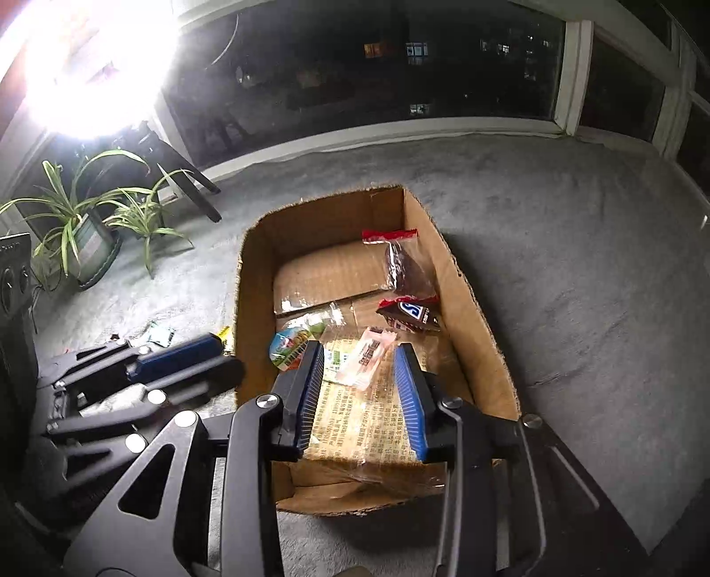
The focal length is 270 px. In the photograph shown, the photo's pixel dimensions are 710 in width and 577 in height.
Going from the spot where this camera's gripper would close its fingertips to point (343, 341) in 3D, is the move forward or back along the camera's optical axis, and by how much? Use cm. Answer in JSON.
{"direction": "forward", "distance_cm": 7.0}

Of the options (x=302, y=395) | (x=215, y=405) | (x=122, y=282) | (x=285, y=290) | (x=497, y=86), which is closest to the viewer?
(x=302, y=395)

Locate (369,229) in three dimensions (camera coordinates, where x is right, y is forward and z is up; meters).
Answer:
(0.015, 0.297, 0.056)

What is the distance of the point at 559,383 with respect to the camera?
0.181 meters

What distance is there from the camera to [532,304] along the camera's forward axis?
231mm

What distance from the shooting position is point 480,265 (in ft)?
0.880

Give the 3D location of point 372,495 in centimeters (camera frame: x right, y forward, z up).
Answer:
(1.0, 12.9, -13.2)

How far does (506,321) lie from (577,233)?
0.196m

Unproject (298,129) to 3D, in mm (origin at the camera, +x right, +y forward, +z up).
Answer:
(-109, 450, 283)

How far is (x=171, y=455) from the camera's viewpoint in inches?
2.00

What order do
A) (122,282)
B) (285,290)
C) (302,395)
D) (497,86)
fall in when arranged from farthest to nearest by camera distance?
(497,86)
(122,282)
(285,290)
(302,395)

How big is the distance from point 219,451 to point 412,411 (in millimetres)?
61

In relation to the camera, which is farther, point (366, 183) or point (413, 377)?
point (366, 183)

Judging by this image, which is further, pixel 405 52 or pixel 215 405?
pixel 405 52

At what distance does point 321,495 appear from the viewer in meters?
0.145

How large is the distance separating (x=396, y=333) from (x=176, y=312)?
0.873 ft

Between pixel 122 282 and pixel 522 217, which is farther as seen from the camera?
pixel 122 282

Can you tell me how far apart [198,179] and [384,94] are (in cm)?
36.4

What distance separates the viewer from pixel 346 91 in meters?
0.404

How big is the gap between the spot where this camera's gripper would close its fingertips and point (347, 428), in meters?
0.042

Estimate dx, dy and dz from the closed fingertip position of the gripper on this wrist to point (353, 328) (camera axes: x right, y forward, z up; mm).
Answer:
(-4, 107, -5)

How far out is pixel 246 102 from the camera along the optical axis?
1.255ft

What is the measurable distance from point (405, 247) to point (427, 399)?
0.580ft

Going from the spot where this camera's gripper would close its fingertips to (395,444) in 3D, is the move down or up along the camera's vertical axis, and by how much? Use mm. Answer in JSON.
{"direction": "down", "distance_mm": 46}

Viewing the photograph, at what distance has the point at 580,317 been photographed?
0.213 meters

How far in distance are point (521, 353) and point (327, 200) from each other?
23.5cm

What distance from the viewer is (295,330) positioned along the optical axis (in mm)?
227
